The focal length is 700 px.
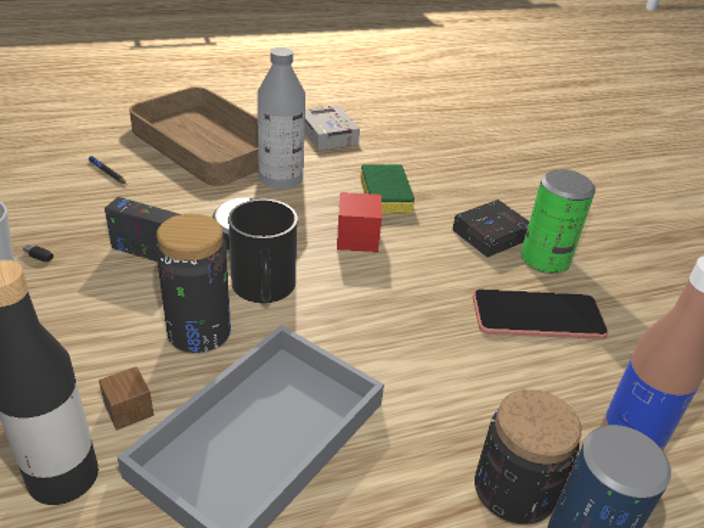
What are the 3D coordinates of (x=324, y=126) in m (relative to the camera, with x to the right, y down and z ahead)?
(-0.043, -0.219, 1.116)

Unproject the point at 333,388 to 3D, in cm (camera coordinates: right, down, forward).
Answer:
(-1.9, 12.8, 71.8)

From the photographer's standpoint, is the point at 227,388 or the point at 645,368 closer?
the point at 645,368

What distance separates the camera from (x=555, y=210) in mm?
840

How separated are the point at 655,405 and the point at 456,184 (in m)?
0.53

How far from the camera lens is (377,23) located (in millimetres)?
1592

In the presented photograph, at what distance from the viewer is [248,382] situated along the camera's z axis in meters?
0.72

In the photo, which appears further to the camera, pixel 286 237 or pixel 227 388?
pixel 286 237

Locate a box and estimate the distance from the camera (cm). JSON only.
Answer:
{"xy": [491, 227], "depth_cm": 92.7}

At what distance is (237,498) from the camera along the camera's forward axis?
0.61 m

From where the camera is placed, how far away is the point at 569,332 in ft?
2.63

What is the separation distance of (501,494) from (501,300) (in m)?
0.29

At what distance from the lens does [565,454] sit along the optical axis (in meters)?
0.55

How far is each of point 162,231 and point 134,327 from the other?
14.9 centimetres

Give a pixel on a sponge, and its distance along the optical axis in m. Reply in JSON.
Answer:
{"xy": [389, 187], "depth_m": 0.991}

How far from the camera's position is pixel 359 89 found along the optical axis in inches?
51.35

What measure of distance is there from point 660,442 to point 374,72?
947 mm

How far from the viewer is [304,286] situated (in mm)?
848

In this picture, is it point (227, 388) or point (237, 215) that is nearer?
point (227, 388)

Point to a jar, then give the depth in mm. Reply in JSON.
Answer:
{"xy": [194, 281], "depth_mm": 681}
